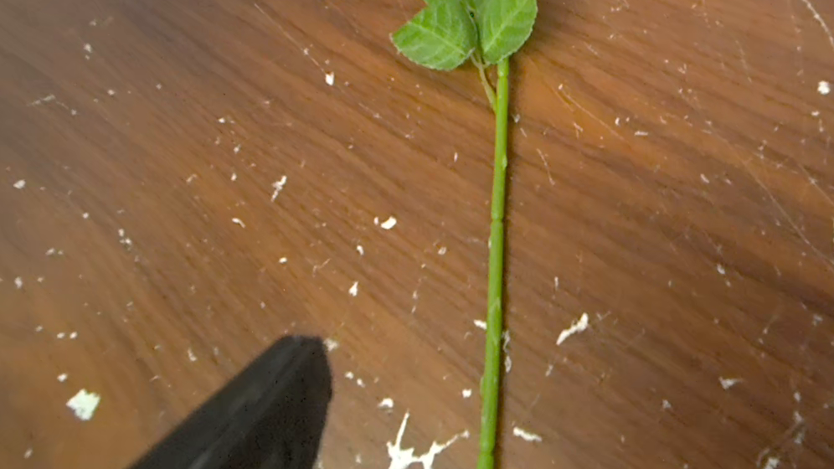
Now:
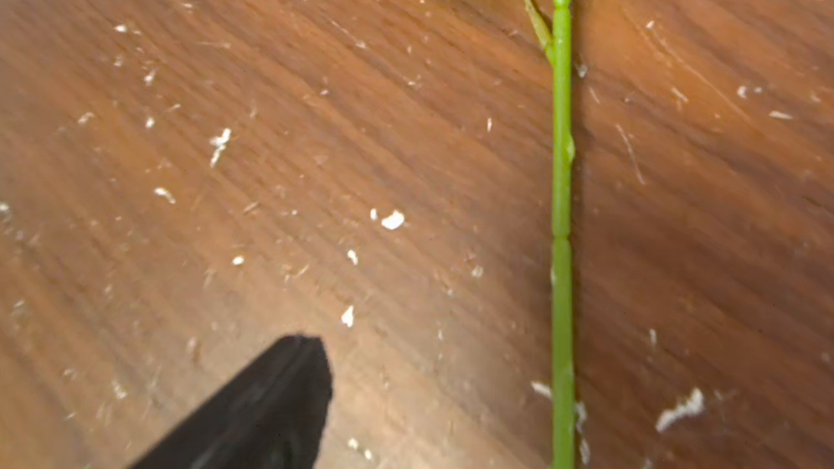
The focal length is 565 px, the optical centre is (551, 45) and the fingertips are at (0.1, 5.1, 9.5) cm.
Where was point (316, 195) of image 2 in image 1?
[339, 212]
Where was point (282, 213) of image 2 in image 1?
[315, 226]
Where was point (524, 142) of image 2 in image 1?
[478, 166]
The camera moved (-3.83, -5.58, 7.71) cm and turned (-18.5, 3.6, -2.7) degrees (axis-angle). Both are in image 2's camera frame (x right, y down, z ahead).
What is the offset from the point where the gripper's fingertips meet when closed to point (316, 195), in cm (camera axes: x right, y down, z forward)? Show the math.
Same point in image 1: (339, 212)
Lens distortion: small
With the camera's turn undone = (339, 212) rotated by (18.5, -3.6, 2.7) degrees = (303, 16)
Parallax in y = 16 − 195 = -179 px
Pixels from centre = 16 − 45 = -29 px
Depth = (focal length × move down − pixels from centre × move ahead) ÷ parallax = (565 × (-5.58) − (-29) × 7.71) ÷ (-179) = (-3152.7 − (-223.59)) ÷ (-179) = -2929.11 ÷ (-179) = 16.4 cm
Right of the camera ≈ -6.9 cm
Down from the camera ≈ 4.1 cm
From the fingertips = (right, down, depth) − fingertips = (-6.9, 4.1, 16.4) − (0.1, 5.1, 9.5) = (-7.0, -1.0, 6.9) cm
Between the fingers? no
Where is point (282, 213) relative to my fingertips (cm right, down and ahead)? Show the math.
Same point in image 1: (315, 226)
Lens distortion: small
With the camera's turn undone = (315, 226) rotated by (18.5, -3.6, 2.7) degrees = (280, 28)
Parallax in y = 28 − 213 = -185 px
Pixels from centre = 28 − 45 = -17 px
Depth = (focal length × move down − pixels from centre × move ahead) ÷ parallax = (565 × (-5.58) − (-17) × 7.71) ÷ (-185) = (-3152.7 − (-131.07)) ÷ (-185) = -3021.63 ÷ (-185) = 16.3 cm
Right of the camera ≈ -7.8 cm
Down from the camera ≈ 4.5 cm
From the fingertips = (right, down, depth) − fingertips = (-7.8, 4.5, 16.3) − (0.1, 5.1, 9.5) = (-7.9, -0.6, 6.8) cm
Between the fingers? no
